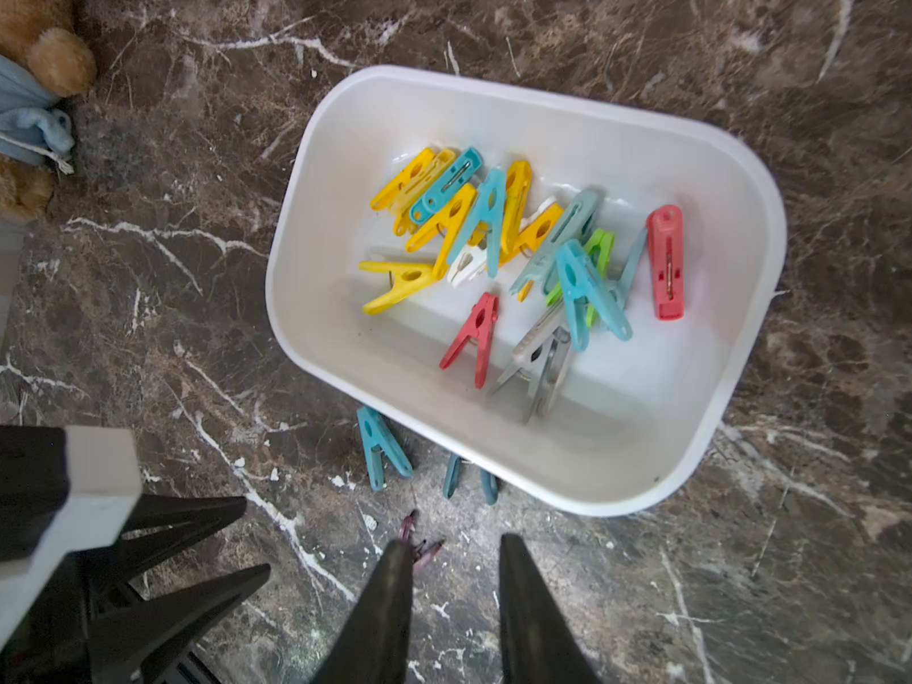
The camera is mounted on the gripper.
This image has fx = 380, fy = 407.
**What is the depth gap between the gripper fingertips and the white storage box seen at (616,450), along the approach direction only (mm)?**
Roughly 103 mm

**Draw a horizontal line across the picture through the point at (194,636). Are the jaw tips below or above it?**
Above

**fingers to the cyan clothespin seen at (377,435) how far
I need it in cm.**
Roughly 18.2 cm

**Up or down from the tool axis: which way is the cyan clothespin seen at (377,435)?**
Down

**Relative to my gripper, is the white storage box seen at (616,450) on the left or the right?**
Right

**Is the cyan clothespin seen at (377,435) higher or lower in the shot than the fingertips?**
Higher

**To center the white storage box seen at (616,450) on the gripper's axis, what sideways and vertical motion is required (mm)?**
Right: 89 mm; down: 58 mm

